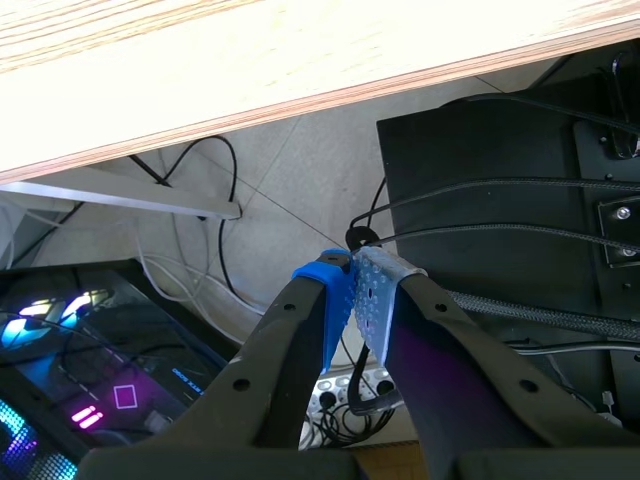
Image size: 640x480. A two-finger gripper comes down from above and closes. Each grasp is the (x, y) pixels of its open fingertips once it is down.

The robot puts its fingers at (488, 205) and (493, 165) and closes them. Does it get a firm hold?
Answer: Yes

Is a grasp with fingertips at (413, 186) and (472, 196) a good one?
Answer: No

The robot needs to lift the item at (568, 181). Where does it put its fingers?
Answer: [[479, 167], [480, 202]]

